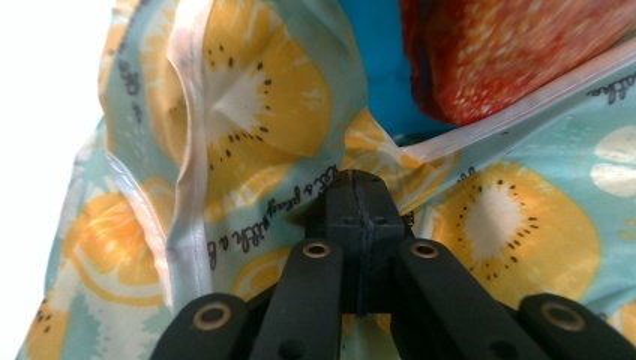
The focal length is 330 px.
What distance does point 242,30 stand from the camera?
2.78 inches

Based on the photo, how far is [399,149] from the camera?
0.380 feet

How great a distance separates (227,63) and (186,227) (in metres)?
0.040

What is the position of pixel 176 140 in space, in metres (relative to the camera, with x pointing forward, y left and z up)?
(0.082, 0.036, 0.010)

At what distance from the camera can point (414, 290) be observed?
0.210 feet

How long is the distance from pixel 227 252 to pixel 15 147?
0.401ft

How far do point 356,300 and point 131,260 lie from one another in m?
0.060

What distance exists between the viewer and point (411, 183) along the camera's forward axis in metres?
0.121

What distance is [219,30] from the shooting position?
69 millimetres

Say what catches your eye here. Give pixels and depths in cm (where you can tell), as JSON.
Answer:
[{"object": "printed cloth", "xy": [248, 225], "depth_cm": 8.6}, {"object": "packet", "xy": [512, 51]}]

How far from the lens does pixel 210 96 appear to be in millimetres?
76

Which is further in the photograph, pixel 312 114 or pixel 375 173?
pixel 375 173

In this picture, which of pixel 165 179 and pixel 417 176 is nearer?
pixel 165 179

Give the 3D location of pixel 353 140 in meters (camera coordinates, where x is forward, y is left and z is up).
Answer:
(0.107, -0.011, 0.013)

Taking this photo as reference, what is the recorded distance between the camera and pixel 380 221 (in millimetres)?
82

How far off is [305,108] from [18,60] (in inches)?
6.33

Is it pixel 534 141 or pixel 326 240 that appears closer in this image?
pixel 326 240

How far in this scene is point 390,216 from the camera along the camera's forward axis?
0.272 ft
